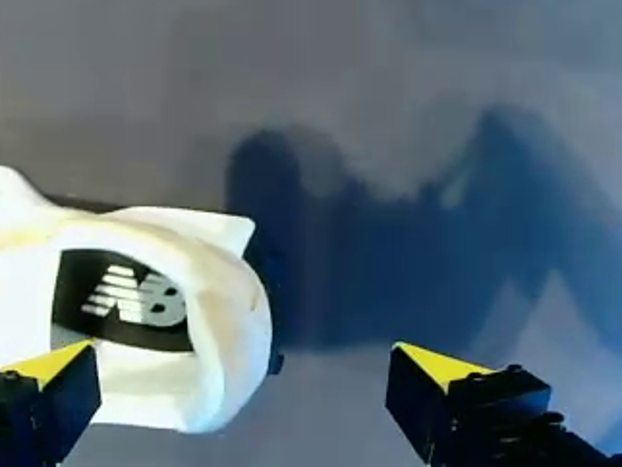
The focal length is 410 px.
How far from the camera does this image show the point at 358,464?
26.3 cm

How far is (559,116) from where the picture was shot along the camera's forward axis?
10.25 inches

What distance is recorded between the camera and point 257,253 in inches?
9.09

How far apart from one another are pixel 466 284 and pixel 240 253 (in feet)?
0.497

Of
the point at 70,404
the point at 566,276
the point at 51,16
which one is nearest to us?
the point at 70,404

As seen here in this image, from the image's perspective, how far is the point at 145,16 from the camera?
0.660ft

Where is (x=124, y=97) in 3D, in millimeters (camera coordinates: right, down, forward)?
(-105, -78, 206)

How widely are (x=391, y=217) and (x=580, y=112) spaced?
0.191 meters

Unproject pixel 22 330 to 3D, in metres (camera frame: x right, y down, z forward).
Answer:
(-0.108, 0.040, 0.124)

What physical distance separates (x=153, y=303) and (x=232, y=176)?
0.084 metres

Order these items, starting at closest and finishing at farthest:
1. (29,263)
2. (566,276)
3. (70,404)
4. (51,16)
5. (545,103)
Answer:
(70,404) < (29,263) < (51,16) < (545,103) < (566,276)

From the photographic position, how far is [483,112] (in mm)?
247

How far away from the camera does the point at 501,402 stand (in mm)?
78

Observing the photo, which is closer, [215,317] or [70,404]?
[70,404]

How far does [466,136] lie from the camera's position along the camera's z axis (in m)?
0.246

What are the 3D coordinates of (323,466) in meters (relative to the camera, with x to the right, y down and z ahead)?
(0.015, 0.167, 0.258)

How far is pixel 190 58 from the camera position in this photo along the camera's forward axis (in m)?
0.210

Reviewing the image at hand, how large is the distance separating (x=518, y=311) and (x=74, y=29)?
35.6cm

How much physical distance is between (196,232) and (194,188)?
0.027 m

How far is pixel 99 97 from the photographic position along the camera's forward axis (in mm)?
203

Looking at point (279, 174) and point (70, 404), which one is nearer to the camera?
point (70, 404)

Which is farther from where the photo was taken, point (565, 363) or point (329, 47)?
point (565, 363)

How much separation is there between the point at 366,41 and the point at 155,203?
159mm
